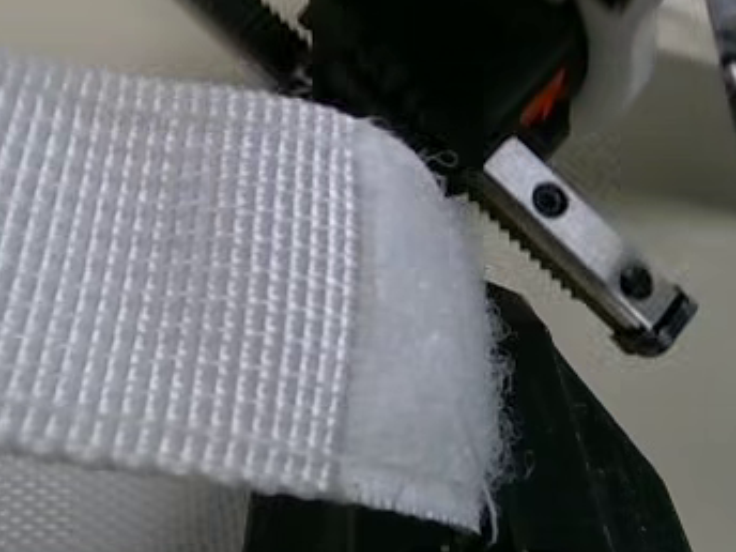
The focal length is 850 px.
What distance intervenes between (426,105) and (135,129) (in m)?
0.064

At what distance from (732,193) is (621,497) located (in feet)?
0.639

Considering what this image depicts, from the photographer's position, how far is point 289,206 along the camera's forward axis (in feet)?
0.201

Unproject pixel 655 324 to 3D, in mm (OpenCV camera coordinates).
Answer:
(44, 7, 130)

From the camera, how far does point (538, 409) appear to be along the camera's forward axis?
68 mm

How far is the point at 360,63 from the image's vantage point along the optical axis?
0.391ft

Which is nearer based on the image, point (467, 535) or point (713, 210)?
point (467, 535)

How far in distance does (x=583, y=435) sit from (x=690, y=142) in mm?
194

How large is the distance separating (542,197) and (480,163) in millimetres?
14

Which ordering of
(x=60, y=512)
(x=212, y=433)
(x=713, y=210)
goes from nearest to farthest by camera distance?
(x=212, y=433) → (x=60, y=512) → (x=713, y=210)

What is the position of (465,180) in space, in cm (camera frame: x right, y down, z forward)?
(1.4, -1.4, 12.3)

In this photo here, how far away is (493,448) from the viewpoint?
6.3 cm

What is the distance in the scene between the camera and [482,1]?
0.119 m

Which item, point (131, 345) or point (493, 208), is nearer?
point (131, 345)

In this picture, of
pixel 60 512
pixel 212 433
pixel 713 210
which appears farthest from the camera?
pixel 713 210

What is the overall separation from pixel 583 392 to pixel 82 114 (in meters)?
0.045

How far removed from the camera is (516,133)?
126 millimetres

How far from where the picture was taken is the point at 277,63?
132mm

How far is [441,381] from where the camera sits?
6.2 centimetres

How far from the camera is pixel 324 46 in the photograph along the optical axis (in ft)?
0.402

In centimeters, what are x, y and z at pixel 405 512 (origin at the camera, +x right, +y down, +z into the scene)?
(0.2, 1.6, 5.7)

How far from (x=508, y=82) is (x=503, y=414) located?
6.5 centimetres
